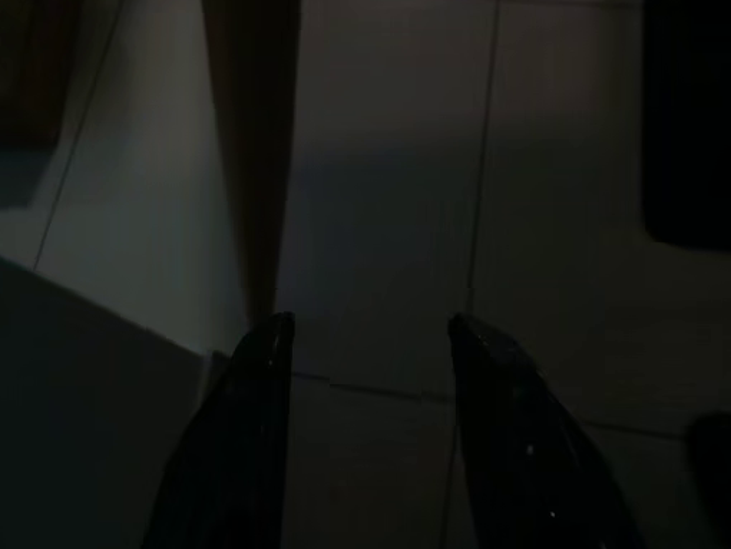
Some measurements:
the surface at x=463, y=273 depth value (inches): 30.4
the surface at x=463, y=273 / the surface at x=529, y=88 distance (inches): 11.6
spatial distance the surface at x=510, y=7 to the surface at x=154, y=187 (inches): 23.6
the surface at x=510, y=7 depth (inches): 34.1
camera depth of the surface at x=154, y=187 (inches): 32.5
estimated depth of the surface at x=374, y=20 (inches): 34.3
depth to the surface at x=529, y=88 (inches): 32.9
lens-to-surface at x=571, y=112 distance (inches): 32.4
